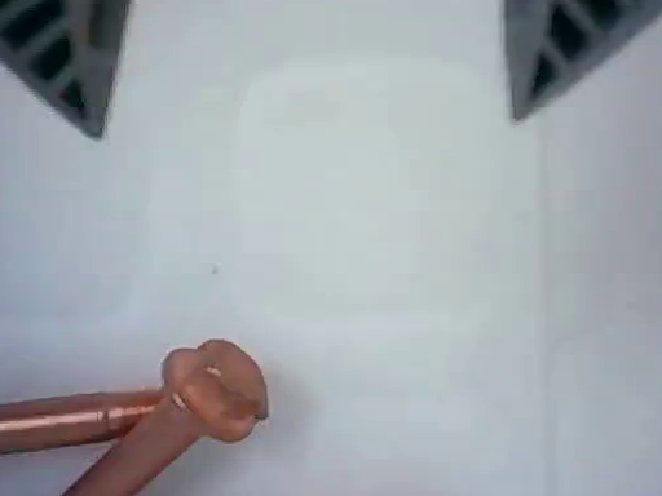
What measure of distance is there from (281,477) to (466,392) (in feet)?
0.27

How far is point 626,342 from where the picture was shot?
240 mm

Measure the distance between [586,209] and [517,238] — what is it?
3.0 cm

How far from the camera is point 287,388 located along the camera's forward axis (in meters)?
0.24

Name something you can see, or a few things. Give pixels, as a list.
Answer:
- crossed bolts (213, 389)

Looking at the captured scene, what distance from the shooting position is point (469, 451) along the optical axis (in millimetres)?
239

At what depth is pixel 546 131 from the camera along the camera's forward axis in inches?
10.01

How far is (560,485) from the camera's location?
0.772ft

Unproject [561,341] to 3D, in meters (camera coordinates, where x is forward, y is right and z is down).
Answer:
(0.243, 0.093, 0.038)

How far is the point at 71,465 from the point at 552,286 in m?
0.22

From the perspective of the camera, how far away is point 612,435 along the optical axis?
236mm

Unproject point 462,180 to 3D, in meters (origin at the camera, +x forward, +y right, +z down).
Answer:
(0.252, 0.056, -0.029)

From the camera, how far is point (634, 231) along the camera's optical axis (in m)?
0.24

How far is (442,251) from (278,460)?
0.11 meters

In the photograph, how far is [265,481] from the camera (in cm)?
24.3
